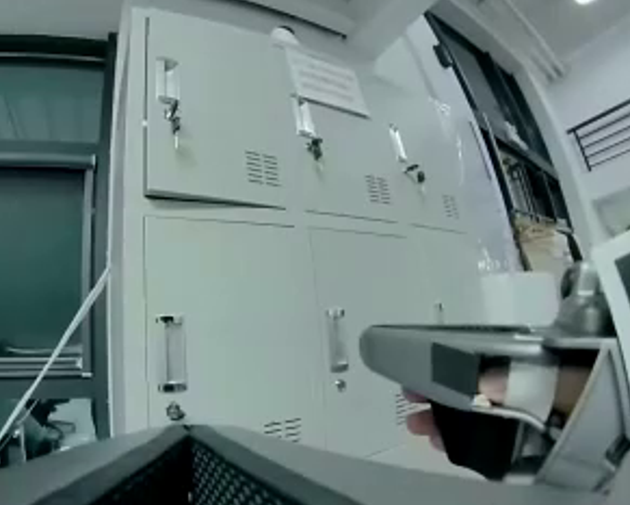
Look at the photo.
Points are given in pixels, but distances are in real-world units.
A straight line from point <182, 243> to point <483, 124> would be 145 in long.
Compared with point <488, 230>, point <483, 124> is farther from the lens by 83 in.
Between point <50, 206> and point <353, 55>, the one that lies farther from the camera is point <353, 55>.
The distance between the lens and point <219, 245> is 19 in.
In the real scene, point <44, 445> and point <219, 245> are separated by 42 in, point to point.
